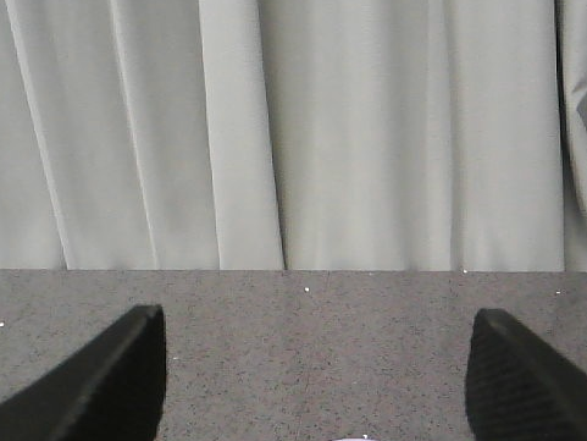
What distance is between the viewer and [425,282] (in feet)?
2.605

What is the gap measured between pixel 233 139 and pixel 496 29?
1.137ft

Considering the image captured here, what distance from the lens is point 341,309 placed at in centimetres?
75.1

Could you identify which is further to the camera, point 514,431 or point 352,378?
point 352,378

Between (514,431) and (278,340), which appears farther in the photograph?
(278,340)

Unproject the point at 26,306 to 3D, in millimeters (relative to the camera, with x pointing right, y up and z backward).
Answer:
(-349, -111, -818)

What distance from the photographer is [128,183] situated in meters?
0.852

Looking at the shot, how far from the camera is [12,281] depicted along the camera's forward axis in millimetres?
884

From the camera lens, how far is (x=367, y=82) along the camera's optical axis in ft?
2.419

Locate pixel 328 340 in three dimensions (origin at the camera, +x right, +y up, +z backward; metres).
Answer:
(0.041, -0.137, -0.697)

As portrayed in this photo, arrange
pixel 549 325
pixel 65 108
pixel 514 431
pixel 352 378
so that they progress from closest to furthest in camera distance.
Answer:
pixel 514 431 < pixel 352 378 < pixel 549 325 < pixel 65 108

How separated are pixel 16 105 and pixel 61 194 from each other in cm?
13.0

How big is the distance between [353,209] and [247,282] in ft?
0.578

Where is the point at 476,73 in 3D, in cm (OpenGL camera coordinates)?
(22.3, 17.9, -72.1)

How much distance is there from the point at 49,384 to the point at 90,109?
774 mm

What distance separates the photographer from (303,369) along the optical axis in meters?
0.654

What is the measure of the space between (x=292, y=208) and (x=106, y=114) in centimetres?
27.6

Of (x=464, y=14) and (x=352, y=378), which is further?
(x=464, y=14)

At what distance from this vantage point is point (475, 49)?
708mm

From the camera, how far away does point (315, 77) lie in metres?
0.756

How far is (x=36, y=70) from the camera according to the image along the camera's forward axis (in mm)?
770

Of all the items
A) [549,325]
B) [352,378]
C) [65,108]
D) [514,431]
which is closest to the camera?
[514,431]

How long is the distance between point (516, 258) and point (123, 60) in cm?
56.9
